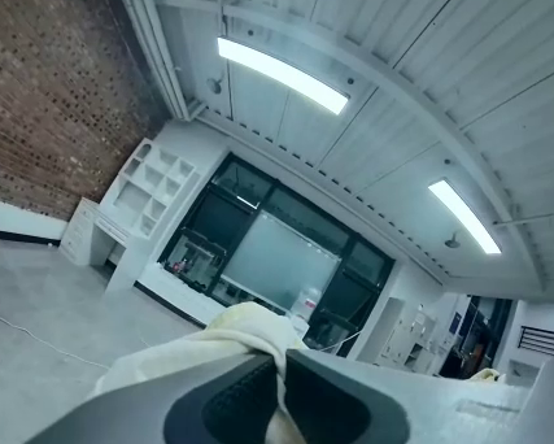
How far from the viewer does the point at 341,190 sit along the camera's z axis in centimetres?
298.5

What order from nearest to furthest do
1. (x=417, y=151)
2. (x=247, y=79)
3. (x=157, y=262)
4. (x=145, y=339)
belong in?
(x=145, y=339) < (x=417, y=151) < (x=247, y=79) < (x=157, y=262)

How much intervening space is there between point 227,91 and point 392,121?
200.0cm

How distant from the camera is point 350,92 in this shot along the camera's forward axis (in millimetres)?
1587

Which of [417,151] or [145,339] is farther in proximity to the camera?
[417,151]

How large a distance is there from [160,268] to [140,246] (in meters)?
0.636

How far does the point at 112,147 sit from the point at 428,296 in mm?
5594

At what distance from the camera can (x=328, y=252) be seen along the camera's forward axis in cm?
320.2

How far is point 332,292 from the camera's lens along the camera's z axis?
3.067m

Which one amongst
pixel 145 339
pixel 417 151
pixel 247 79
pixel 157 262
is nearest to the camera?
pixel 145 339

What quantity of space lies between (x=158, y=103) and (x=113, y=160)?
103.5 centimetres

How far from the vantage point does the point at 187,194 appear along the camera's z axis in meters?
2.620

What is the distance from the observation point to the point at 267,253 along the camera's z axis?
303.4 cm

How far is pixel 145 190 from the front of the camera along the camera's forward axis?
2.367 m

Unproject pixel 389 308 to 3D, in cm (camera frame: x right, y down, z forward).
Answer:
(181.4, 132.3, 265.5)

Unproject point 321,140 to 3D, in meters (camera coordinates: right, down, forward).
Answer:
(0.540, -1.015, 2.365)

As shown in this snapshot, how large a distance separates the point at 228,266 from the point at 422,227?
3.004 metres

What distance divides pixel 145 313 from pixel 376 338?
322.3 centimetres

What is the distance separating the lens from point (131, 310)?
169.7 centimetres

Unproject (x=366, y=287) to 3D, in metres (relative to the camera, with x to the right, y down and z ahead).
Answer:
(1.602, 1.130, 3.157)

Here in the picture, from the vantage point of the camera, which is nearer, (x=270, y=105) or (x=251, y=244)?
(x=270, y=105)

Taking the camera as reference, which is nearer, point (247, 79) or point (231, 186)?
point (247, 79)

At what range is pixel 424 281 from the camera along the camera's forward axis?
3008 mm
